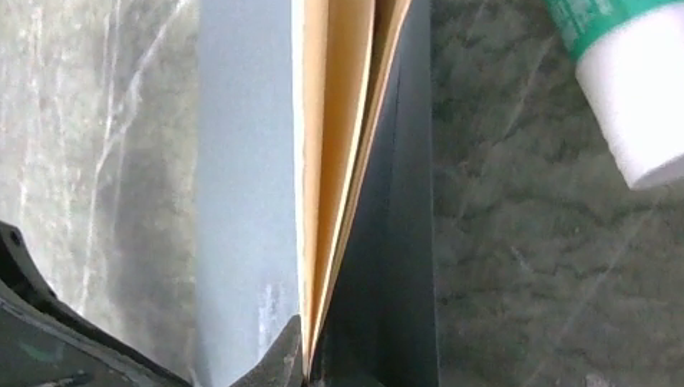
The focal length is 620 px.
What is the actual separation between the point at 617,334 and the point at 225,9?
0.531ft

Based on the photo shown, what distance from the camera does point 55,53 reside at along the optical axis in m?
0.37

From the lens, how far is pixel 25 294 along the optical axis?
25.5cm

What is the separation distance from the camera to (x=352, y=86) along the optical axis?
87mm

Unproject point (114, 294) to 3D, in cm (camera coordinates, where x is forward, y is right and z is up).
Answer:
(32.2, -11.9, -5.3)

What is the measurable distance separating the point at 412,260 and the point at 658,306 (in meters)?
0.05

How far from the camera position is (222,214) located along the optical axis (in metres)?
0.22

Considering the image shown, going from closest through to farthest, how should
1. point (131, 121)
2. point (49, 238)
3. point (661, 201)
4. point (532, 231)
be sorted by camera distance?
point (661, 201), point (532, 231), point (131, 121), point (49, 238)

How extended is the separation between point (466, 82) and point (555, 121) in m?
0.02

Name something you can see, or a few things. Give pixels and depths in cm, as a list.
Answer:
- green-and-white glue stick (628,39): 9.4 cm
- letter (344,125): 9.0 cm
- envelope (244,168): 21.0 cm

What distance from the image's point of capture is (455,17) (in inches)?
5.59

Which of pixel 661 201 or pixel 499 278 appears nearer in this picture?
pixel 661 201

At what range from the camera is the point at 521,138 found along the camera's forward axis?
130mm

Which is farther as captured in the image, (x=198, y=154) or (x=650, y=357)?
(x=198, y=154)

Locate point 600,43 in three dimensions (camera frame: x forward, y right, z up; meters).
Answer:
(0.097, 0.039, 0.023)

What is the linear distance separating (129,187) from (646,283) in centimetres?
24.2

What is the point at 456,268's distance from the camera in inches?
5.67

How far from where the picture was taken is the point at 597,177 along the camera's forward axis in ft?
0.39
